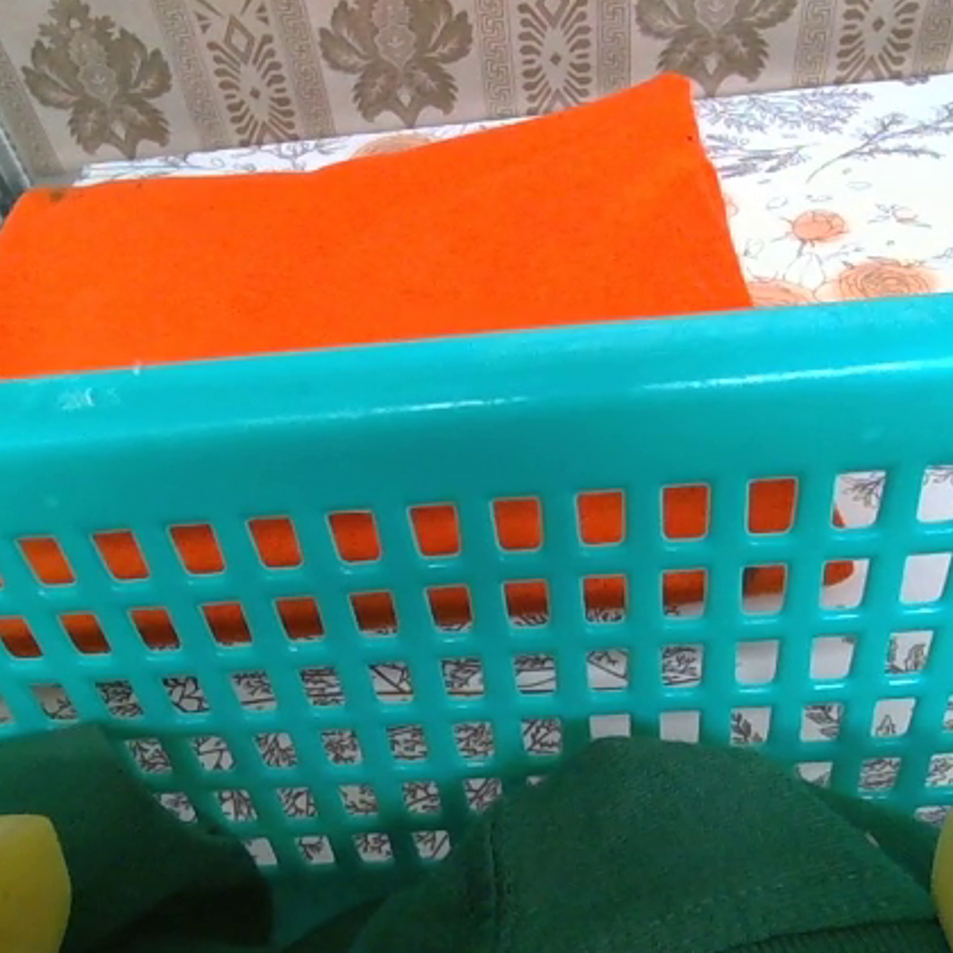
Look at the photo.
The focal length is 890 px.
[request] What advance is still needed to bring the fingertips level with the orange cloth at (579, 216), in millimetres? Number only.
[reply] 215
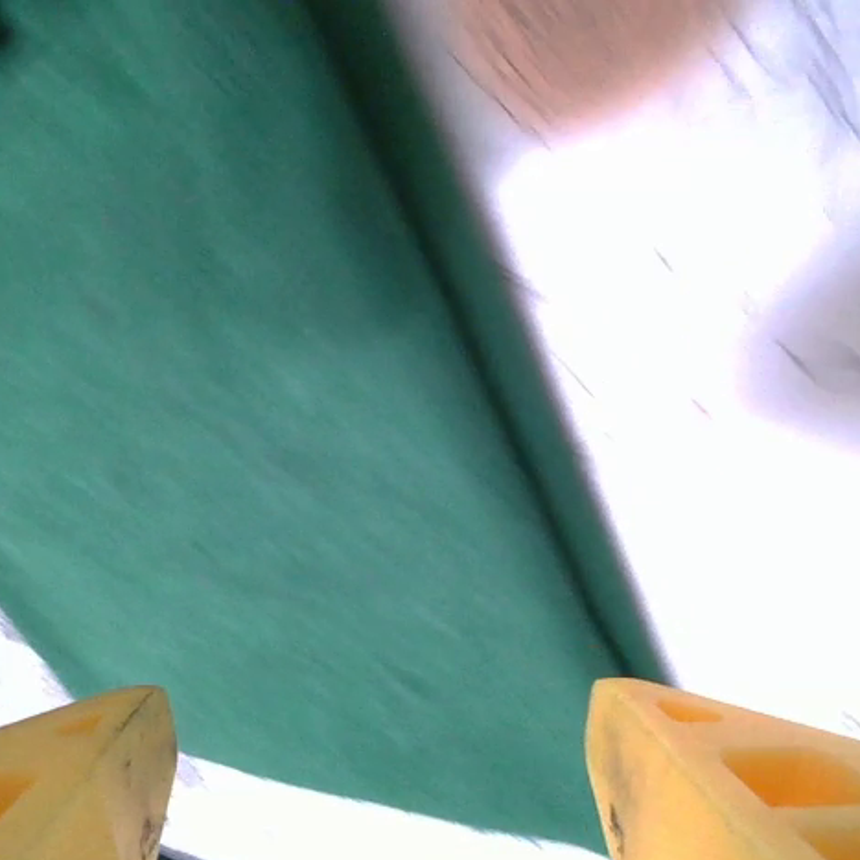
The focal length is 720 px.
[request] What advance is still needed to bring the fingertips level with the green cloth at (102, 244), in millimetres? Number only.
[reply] 92
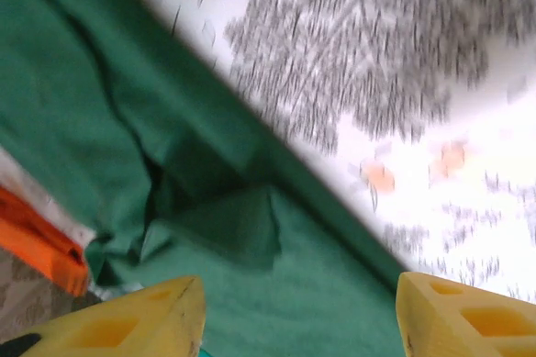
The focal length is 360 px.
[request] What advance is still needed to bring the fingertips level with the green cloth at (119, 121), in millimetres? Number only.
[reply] 84
